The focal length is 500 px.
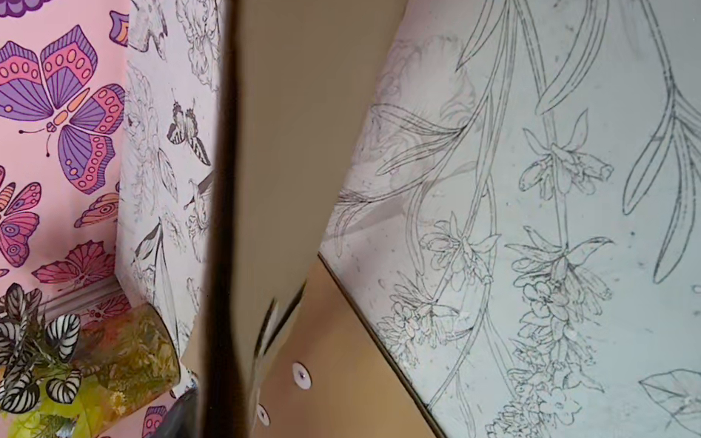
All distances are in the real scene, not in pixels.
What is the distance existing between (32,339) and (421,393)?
20.90 inches

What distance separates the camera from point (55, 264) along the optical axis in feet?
2.722

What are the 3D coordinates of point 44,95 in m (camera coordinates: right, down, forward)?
(-0.394, -0.152, 0.565)

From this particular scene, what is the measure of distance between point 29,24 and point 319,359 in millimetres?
465

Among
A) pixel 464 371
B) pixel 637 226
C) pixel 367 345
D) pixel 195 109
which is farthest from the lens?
pixel 195 109

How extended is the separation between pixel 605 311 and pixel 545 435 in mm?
87

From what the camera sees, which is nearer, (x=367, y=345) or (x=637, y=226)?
(x=637, y=226)

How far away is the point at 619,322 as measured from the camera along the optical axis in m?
0.279

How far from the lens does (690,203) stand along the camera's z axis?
0.245 metres

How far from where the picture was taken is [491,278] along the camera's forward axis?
1.048 ft

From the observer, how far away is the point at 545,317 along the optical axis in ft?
0.998

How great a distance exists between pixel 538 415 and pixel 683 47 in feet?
0.628

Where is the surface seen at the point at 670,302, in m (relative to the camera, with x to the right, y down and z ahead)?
(0.126, 0.032, 0.262)

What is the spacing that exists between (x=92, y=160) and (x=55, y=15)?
25.2 cm

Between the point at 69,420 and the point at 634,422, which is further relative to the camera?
the point at 69,420

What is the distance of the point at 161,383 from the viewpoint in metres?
0.779

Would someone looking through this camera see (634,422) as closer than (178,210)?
Yes

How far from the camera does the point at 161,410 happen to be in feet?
3.015

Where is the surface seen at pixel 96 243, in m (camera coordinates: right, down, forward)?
(-0.483, 0.046, 0.870)

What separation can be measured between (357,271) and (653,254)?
184 millimetres

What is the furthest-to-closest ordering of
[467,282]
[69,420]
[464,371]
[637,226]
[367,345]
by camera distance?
[69,420]
[367,345]
[464,371]
[467,282]
[637,226]

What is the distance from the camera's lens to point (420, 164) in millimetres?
326

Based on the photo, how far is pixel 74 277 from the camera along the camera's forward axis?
0.903 metres
